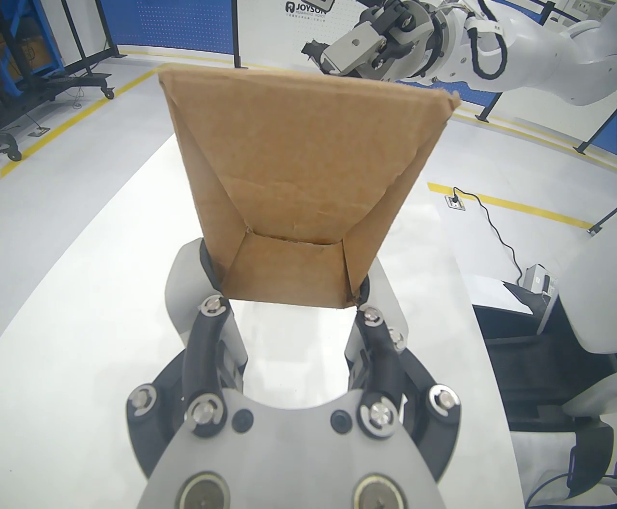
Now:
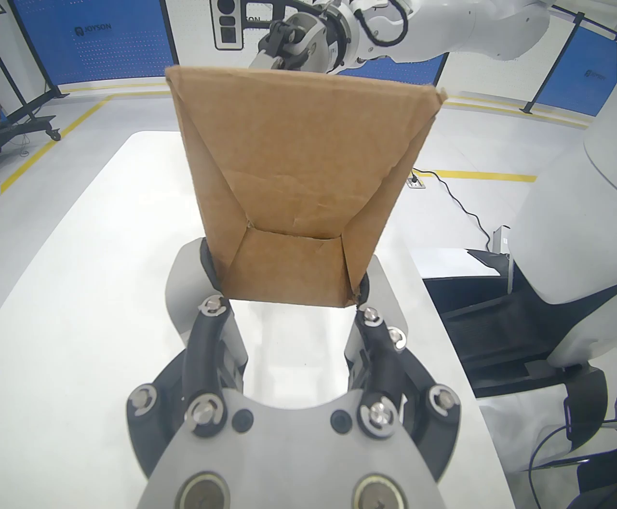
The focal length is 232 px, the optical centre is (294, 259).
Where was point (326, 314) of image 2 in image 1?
hidden
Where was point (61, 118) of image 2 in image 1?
[116, 77]
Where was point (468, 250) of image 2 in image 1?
[504, 283]
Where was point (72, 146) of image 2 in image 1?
[123, 107]
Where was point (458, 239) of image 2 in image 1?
[490, 269]
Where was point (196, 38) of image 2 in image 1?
[259, 20]
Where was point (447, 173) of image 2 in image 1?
[489, 199]
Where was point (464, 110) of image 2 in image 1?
[516, 137]
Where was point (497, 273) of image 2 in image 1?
[530, 311]
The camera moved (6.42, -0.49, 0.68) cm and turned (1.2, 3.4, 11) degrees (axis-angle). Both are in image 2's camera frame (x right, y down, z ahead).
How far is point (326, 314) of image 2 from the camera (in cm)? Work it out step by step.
In image 1: hidden, so can't triangulate
Depth: about 30.6 cm
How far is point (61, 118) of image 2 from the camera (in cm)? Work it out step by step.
In image 1: (116, 77)
Lens distortion: too large to triangulate
Depth: about 205.4 cm
